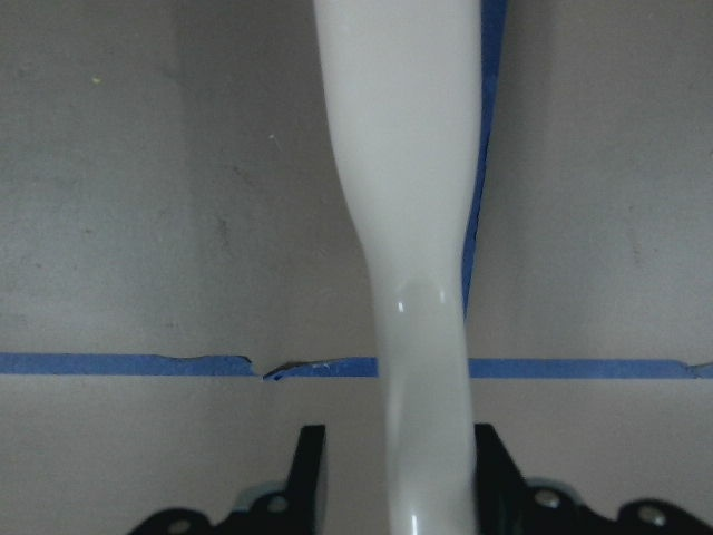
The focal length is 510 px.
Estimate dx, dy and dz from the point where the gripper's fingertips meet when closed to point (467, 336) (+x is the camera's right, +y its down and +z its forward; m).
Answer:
(0.033, -0.030, 0.056)

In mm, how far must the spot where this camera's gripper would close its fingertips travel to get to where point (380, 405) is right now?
67

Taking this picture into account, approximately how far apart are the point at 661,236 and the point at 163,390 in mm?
214

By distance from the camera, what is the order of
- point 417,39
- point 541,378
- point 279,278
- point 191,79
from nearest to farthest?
point 417,39, point 191,79, point 279,278, point 541,378

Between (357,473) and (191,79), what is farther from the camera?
(357,473)

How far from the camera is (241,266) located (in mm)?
199

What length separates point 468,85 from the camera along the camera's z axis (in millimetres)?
122

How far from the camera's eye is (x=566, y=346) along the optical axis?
22.1 cm

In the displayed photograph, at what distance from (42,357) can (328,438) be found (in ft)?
0.406

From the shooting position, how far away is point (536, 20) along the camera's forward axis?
17.3 cm

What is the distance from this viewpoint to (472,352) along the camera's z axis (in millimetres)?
219

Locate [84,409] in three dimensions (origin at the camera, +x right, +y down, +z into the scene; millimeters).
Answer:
(-119, 62, 219)

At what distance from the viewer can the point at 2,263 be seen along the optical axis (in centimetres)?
19.3

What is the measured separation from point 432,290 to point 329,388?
0.348ft

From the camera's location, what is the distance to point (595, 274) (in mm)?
209

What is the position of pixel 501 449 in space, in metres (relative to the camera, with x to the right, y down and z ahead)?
(0.037, 0.050, 0.138)

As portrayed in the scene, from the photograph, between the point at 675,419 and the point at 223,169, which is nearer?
the point at 223,169

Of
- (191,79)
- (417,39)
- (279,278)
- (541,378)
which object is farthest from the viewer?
(541,378)

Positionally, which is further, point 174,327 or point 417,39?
point 174,327

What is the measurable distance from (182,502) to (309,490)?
15.4cm

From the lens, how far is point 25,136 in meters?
0.177

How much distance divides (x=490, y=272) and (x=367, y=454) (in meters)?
0.102

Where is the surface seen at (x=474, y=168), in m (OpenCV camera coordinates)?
(0.028, -0.024, 0.131)

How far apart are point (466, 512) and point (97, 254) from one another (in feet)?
0.513

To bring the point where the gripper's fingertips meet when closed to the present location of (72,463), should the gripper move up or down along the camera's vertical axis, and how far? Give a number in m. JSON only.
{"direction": "down", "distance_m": 0.029}

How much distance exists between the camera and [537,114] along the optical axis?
184mm

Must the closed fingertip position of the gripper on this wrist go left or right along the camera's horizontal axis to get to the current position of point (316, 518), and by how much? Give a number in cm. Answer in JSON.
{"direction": "left", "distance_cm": 2.2}
